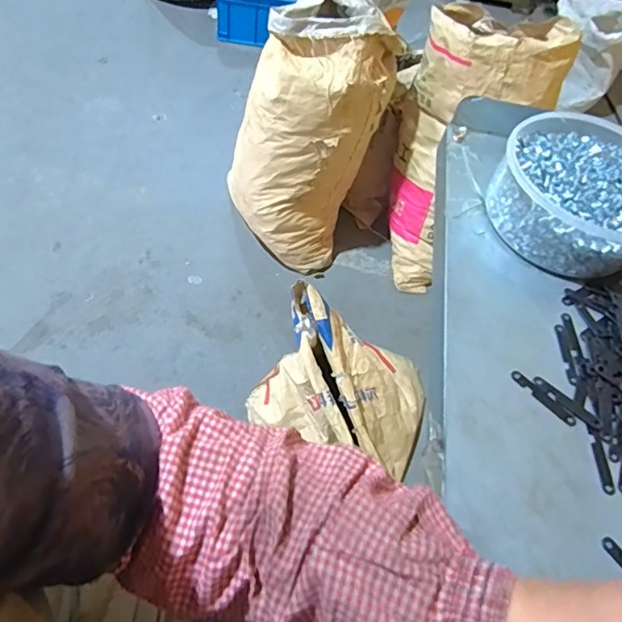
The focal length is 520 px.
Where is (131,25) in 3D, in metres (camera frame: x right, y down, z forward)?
(-0.718, -1.141, 1.910)

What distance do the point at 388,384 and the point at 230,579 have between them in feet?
2.953

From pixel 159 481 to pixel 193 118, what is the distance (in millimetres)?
1586

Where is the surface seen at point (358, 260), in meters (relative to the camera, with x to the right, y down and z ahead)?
(0.129, -0.149, 1.459)

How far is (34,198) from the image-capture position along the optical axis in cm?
142.2

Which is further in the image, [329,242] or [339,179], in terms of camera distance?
[329,242]

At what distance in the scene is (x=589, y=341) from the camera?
432mm

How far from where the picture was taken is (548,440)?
15.13 inches

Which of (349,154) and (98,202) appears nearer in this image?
(349,154)

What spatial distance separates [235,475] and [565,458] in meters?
0.230

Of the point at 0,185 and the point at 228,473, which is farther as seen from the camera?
the point at 0,185

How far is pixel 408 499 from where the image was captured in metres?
0.307

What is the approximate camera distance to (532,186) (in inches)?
17.60

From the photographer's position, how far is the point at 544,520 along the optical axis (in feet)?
1.175

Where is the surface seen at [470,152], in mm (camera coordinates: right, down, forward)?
(166, -168, 540)

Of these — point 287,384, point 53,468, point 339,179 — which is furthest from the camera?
point 339,179

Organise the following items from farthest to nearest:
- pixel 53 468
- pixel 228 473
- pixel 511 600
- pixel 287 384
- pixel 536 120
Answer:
pixel 287 384
pixel 536 120
pixel 228 473
pixel 511 600
pixel 53 468

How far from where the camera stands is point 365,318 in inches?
54.33

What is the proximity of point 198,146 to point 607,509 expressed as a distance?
4.940 ft

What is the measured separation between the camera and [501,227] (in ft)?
1.556

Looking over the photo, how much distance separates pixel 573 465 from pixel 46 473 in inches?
13.10

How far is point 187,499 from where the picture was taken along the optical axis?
31.0 cm

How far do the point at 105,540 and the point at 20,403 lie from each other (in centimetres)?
9.9
